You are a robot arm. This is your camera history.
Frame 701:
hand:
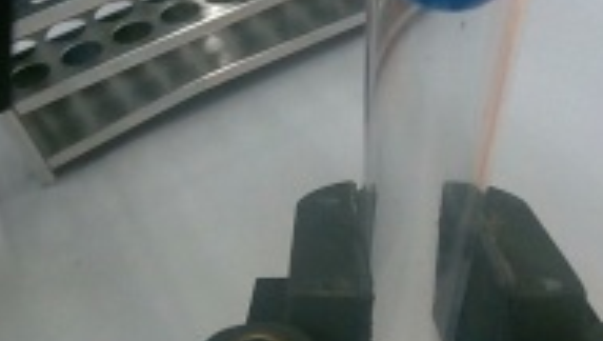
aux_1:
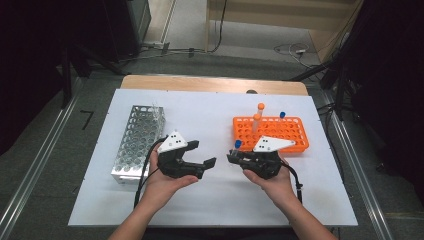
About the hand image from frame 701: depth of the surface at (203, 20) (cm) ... 31.4
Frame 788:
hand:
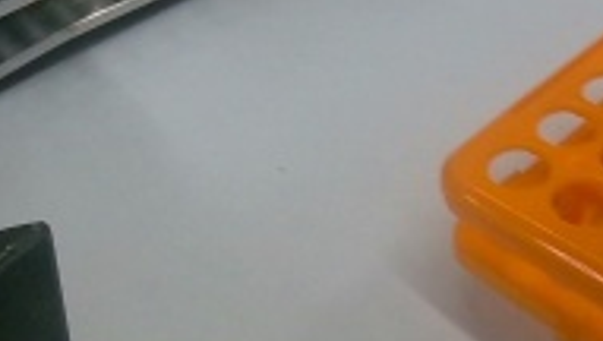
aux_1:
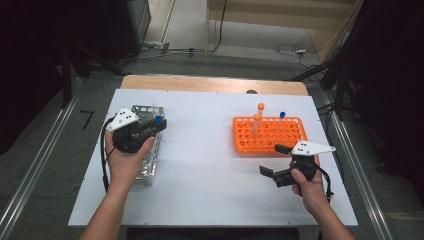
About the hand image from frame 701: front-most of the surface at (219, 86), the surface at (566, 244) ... surface at (566, 244)
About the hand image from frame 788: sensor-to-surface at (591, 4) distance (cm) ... 33.2
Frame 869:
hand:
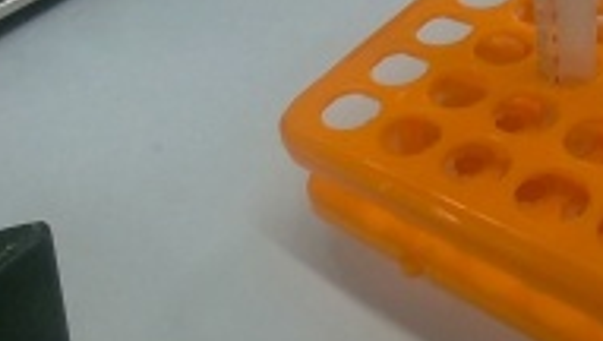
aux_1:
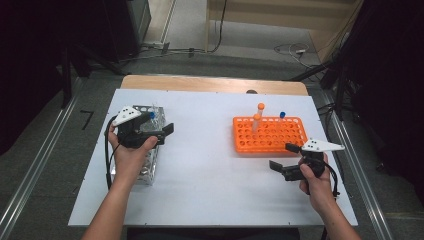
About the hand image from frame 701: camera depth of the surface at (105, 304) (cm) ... 25.8
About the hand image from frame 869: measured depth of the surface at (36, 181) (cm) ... 30.1
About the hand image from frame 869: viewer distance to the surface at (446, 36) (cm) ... 23.3
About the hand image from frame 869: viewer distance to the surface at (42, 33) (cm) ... 39.6
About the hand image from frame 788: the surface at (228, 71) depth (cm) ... 35.3
